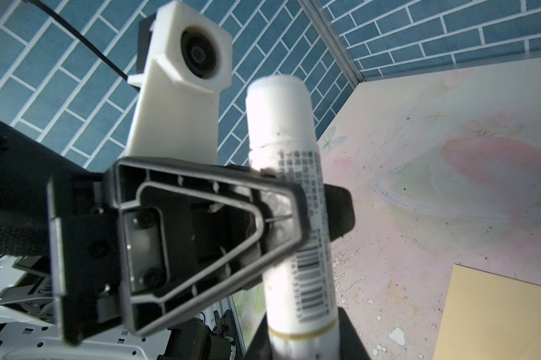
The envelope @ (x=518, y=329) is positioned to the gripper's right.
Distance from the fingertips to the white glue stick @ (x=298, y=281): 38 mm.
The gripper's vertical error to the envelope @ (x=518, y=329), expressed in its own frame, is 123 mm down.
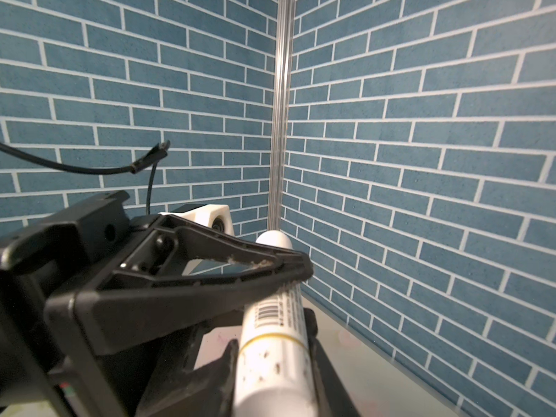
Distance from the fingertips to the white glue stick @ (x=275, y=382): 27 mm.
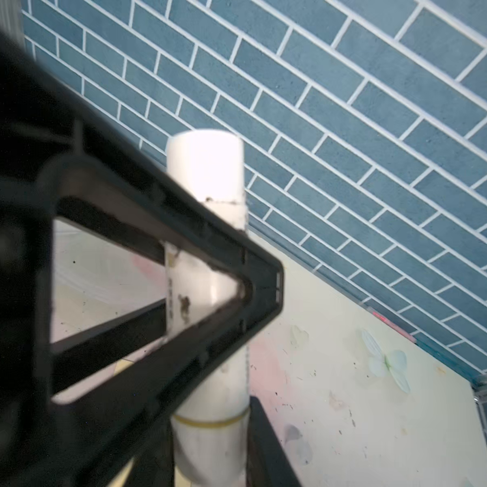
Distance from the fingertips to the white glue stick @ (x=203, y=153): 79 mm.
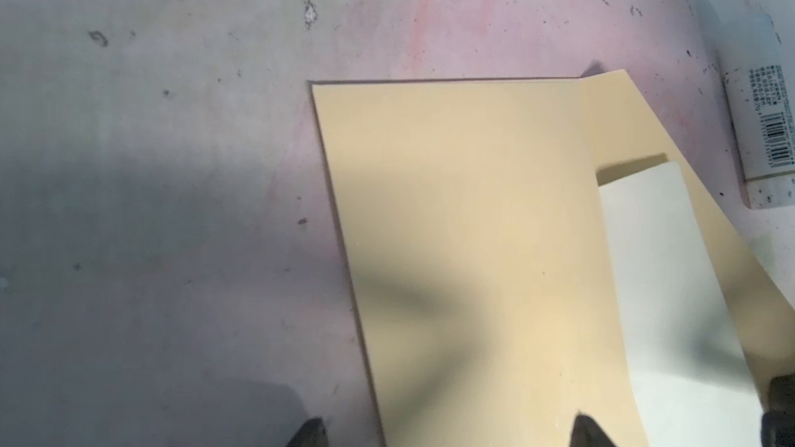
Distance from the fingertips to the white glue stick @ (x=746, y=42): 244 mm.
